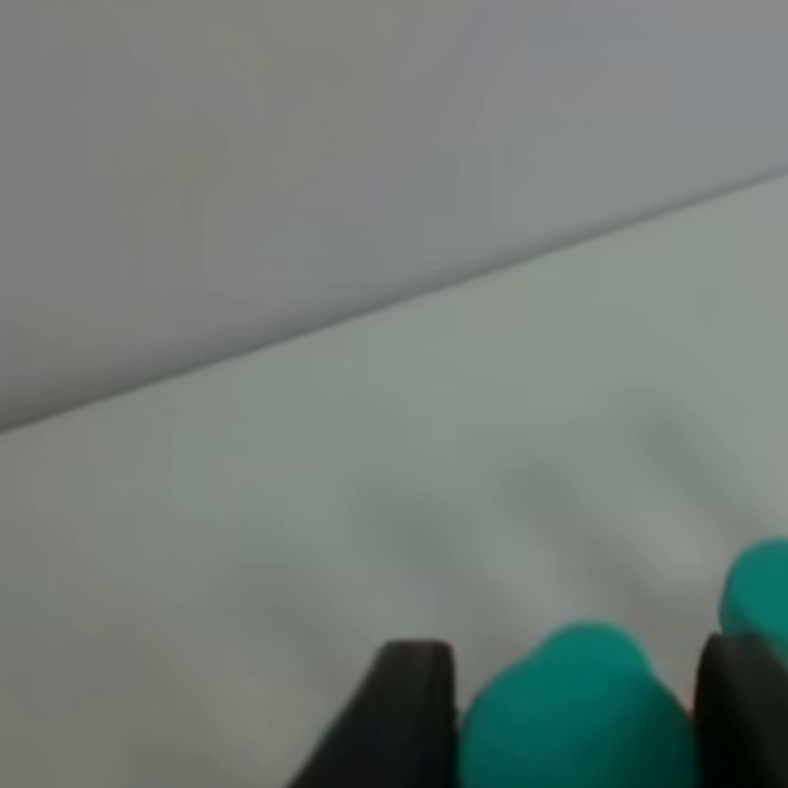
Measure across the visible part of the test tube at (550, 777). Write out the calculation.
Real span ≈ 1.9 cm
Endpoints: (457, 777), (697, 777)
Span in pixels = 697 − 457 = 240 px
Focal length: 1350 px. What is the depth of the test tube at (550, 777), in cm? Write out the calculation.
Distance from the camera = focal length × real span ÷ span in pixels = 1350 × 1.9 ÷ 240 = 10.7 cm
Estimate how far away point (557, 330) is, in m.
0.420
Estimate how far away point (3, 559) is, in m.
0.360
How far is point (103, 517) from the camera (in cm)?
37.0
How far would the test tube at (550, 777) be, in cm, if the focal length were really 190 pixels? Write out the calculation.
Distance from the camera = focal length × real span ÷ span in pixels = 190 × 1.9 ÷ 240 = 1.5 cm
